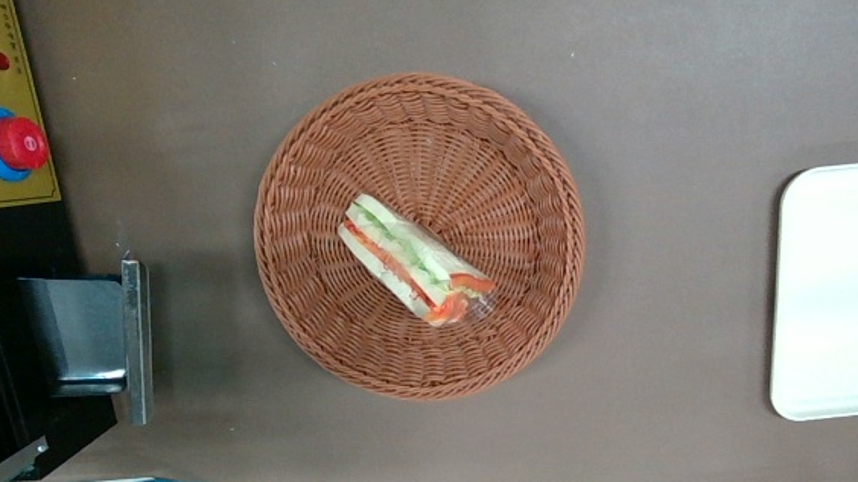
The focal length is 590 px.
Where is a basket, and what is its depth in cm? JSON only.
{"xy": [441, 148], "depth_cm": 53.4}
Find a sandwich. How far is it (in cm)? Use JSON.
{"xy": [434, 282], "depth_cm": 46.5}
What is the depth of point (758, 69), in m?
0.53
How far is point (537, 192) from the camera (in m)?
0.53
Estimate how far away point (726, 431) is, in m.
0.64
